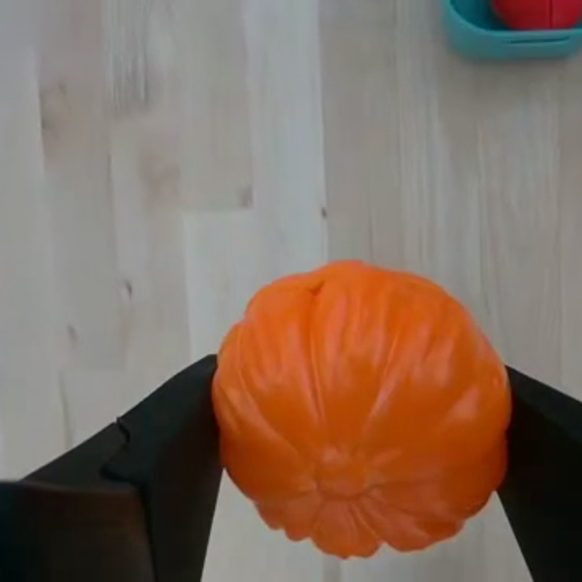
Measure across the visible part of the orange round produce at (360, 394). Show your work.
Physical size ≈ 4.6 cm
Endpoints: (346, 260), (378, 550)
Size in pixels = √((378 − 346)² + (550 − 260)²) = 292 px
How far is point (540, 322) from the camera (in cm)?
31.5
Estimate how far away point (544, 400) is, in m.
0.08
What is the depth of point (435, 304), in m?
0.08
